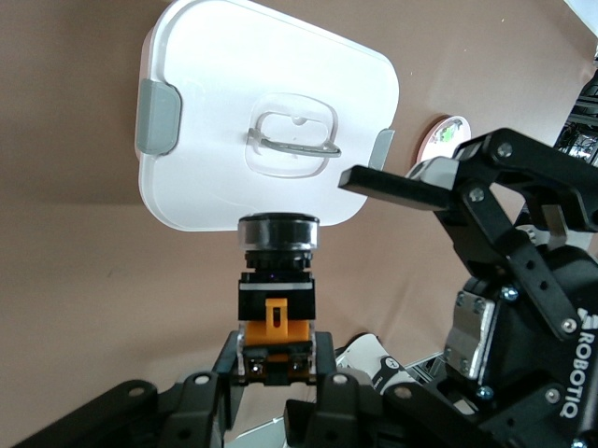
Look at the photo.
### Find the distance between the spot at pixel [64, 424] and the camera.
approx. 0.096 meters

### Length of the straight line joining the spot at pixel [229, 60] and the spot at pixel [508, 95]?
approx. 0.889 meters

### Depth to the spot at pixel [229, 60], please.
approx. 0.345 meters

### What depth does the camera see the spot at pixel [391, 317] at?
approx. 1.107 meters

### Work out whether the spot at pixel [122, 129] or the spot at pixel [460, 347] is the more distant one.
the spot at pixel [122, 129]

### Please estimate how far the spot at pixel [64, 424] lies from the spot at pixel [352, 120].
approx. 0.439 meters

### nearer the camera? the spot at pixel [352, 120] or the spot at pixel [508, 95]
the spot at pixel [352, 120]

